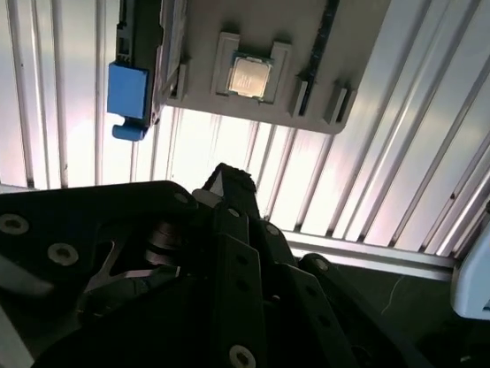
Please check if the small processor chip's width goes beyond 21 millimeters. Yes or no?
yes
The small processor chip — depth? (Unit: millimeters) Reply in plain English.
The camera sees the small processor chip at a depth of 315 millimeters.
